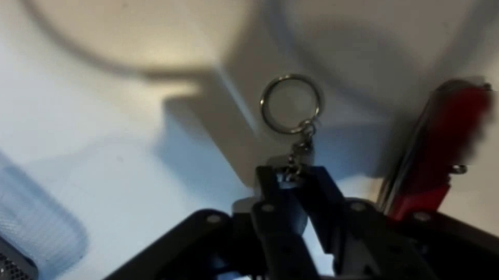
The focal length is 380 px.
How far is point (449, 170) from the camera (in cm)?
16.5
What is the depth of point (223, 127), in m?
0.165
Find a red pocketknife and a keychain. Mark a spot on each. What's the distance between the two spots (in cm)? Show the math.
Red pocketknife: pixel (443, 143), depth: about 16.0 cm
Keychain: pixel (304, 139), depth: about 16.7 cm
Gap in the image plane: about 5.7 cm
Depth gap = 16.7 - 16.0 = 0.7 cm
Total distance = sqrt(gap in the image plane^2 + depth gap^2) = sqrt(5.7^2 + 0.7^2) = 5.7 cm
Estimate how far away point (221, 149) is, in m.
0.169
